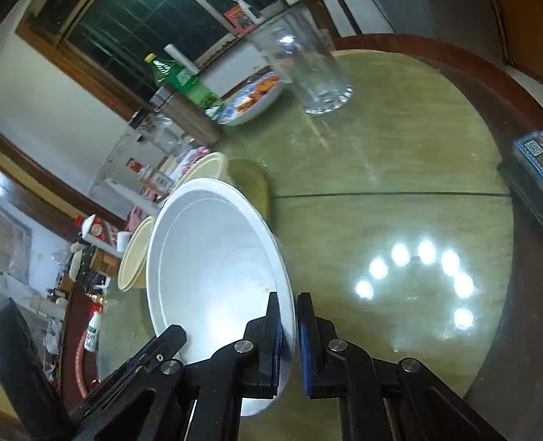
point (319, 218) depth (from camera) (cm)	25.7
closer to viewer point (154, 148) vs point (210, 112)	point (210, 112)
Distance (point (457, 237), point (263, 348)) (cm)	17.4
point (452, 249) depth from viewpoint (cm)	15.1
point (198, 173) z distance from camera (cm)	37.2
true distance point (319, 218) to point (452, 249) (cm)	14.2
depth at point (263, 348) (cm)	7.7
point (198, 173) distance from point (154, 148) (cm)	153.1
